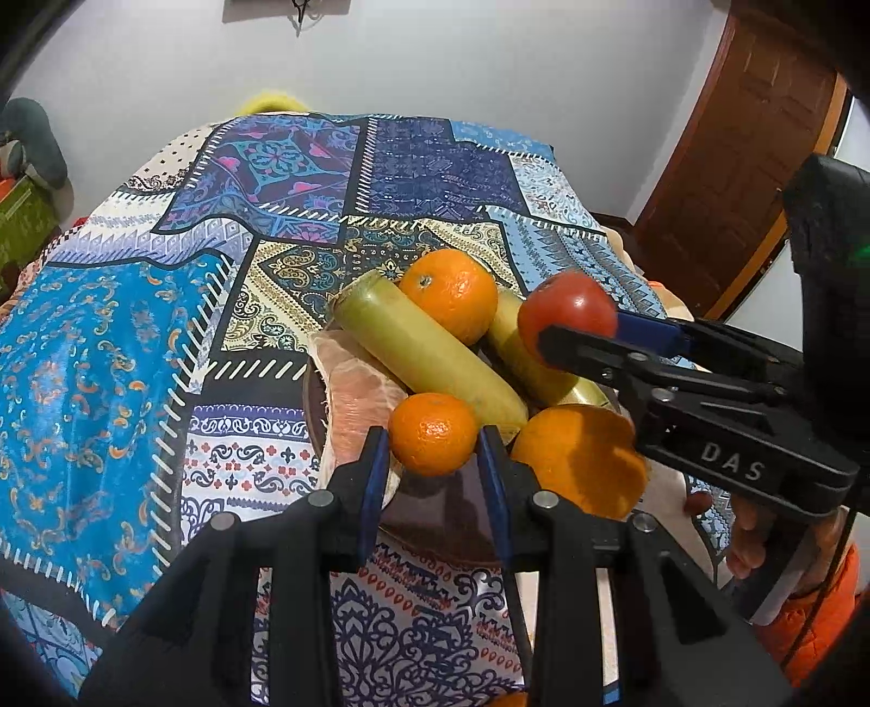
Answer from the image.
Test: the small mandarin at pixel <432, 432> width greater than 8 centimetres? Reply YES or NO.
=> NO.
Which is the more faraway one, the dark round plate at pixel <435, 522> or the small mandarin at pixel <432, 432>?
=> The dark round plate.
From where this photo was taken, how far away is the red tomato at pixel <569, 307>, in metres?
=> 0.139 metres.
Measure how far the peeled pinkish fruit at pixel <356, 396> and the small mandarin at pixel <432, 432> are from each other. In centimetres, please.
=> 5.2 centimetres.
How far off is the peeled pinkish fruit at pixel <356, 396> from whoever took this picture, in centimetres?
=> 14.8 centimetres.
